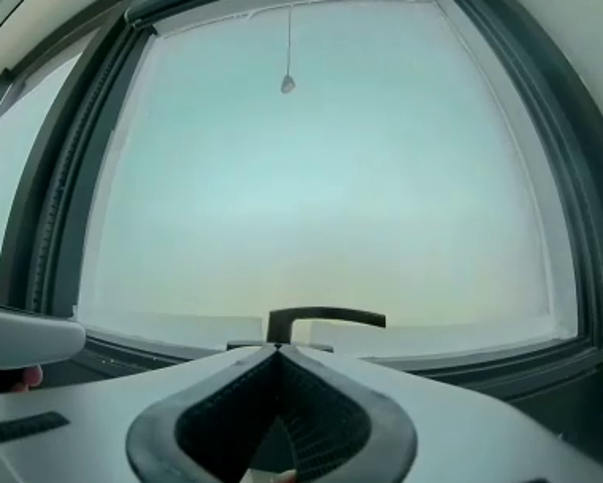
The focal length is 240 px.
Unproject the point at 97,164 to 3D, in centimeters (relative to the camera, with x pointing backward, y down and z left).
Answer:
(-35.9, -15.0, 40.0)

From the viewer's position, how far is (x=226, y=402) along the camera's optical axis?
70mm

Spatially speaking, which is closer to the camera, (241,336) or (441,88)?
(241,336)

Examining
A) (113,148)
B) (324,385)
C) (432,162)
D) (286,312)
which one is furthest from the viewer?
(113,148)

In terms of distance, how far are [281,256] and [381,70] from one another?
0.368 metres

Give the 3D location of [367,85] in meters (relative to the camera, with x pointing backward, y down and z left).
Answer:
(-0.355, -0.262, -0.116)

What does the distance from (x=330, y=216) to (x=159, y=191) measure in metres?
0.278

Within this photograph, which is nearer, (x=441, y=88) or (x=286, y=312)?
(x=286, y=312)

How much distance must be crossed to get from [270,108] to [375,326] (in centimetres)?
35.9

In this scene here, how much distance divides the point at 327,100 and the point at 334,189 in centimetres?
16.4

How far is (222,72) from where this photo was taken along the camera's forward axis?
0.399m

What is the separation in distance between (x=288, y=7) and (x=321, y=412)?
0.738 metres

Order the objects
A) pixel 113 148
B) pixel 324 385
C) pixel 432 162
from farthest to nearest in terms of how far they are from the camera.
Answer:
pixel 113 148 > pixel 432 162 > pixel 324 385

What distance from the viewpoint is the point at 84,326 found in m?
0.296

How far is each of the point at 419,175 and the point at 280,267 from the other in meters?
0.227

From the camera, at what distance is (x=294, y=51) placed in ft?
1.288

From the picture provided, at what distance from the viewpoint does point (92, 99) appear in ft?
1.099

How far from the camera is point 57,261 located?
28.7cm

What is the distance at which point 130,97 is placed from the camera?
1.370 ft

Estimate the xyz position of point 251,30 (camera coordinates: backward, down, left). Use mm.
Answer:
(-429, -485, 105)

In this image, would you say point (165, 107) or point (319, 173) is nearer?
point (319, 173)

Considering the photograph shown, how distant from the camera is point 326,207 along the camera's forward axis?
31.1 centimetres

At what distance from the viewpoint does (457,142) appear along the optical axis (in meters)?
0.316
